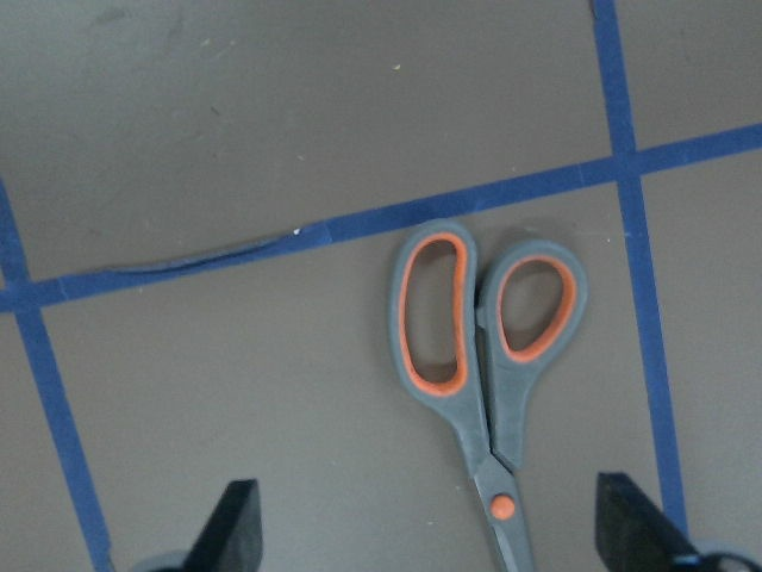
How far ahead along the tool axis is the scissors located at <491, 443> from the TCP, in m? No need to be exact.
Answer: Looks like 0.06 metres.
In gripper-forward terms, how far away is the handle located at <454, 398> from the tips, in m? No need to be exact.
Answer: Roughly 0.05 metres ahead of the tips.
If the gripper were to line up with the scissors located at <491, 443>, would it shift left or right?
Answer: My answer: right.
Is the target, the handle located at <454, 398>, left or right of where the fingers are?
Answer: Right.
